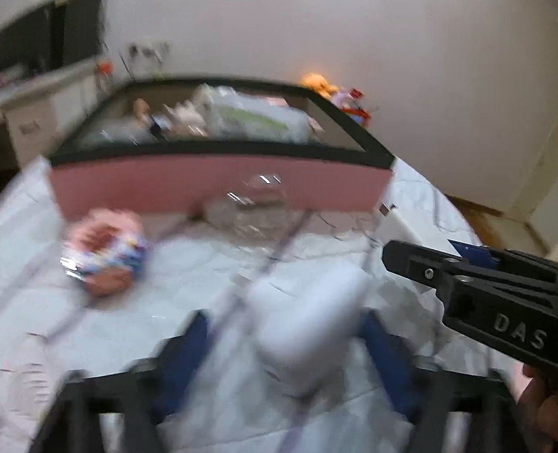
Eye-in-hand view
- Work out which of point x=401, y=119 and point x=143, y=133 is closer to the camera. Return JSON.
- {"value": "point x=143, y=133"}
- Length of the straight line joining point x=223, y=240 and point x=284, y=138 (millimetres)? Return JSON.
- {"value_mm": 102}
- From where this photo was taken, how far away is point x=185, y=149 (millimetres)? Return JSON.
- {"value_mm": 155}
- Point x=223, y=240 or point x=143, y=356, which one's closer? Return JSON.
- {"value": "point x=143, y=356"}
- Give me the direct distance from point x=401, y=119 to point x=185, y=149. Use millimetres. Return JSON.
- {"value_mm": 1688}
